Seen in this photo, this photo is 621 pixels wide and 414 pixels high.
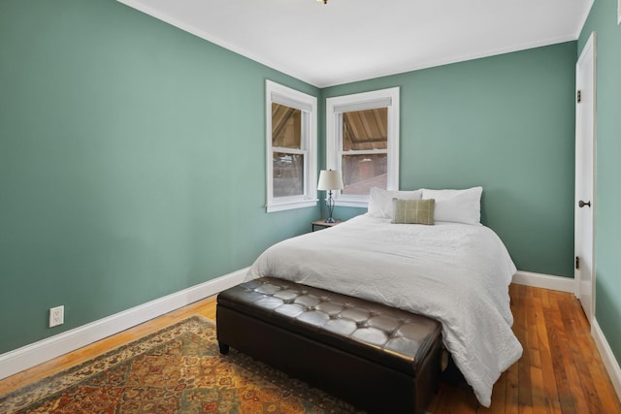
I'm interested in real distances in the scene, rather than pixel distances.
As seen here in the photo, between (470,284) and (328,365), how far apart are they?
0.82 meters

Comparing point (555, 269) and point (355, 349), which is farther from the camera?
point (555, 269)

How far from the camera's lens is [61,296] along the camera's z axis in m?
2.08

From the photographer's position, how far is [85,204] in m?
2.17

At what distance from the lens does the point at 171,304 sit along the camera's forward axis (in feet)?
8.97

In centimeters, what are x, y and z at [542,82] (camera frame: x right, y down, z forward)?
(224, -120, 311)

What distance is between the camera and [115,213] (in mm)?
2338

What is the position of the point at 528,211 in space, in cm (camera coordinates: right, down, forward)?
(219, 5, 324)

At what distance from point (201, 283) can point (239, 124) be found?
1620mm

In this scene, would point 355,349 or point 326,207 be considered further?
point 326,207

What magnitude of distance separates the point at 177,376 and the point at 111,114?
1799 mm

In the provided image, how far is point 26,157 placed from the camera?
6.23 ft

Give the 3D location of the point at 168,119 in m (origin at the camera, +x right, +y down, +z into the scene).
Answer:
(-1.17, -0.72, 2.67)

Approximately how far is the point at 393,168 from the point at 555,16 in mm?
1994

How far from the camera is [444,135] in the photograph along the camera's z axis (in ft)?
12.0

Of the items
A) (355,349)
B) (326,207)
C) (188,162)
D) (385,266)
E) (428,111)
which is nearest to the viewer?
(355,349)

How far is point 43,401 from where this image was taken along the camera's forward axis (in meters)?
1.64

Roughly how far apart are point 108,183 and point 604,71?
3374mm

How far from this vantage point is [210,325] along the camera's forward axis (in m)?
2.47

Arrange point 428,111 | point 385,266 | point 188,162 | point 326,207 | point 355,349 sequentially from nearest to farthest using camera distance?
point 355,349, point 385,266, point 188,162, point 428,111, point 326,207

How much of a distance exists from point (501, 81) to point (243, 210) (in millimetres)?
2972

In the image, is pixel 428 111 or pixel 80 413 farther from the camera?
pixel 428 111

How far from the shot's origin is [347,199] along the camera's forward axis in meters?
4.45
